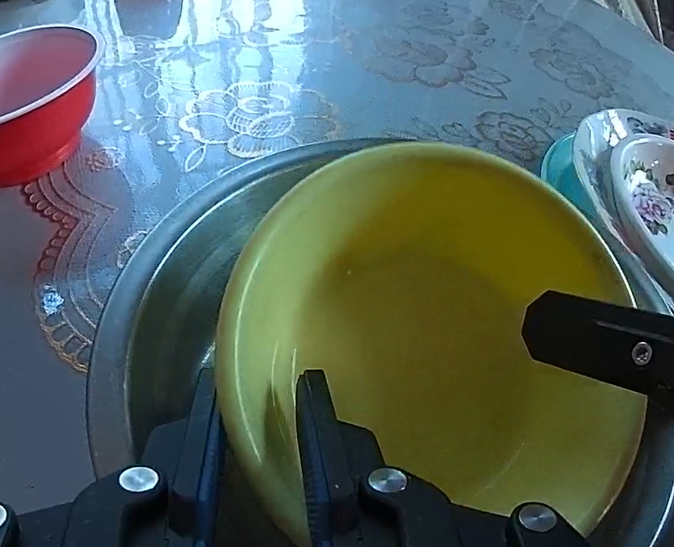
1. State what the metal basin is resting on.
A table with a floral-patterned covering.
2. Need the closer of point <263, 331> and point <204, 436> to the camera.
point <204, 436>
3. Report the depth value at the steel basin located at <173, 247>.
13.4 centimetres
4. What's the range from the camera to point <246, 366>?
10.3 centimetres
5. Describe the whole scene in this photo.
A black gripper holds the rim of a yellow bowl over a metal basin on a table with a shiny, floral-patterned covering. A red bowl with a pale rim stands at the upper left, and flower-decorated white dishes sit at the right edge beside something teal. Another black gripper-like part reaches in from the right.
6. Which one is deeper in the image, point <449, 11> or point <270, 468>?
point <449, 11>
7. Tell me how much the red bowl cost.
The photo can't show its price.
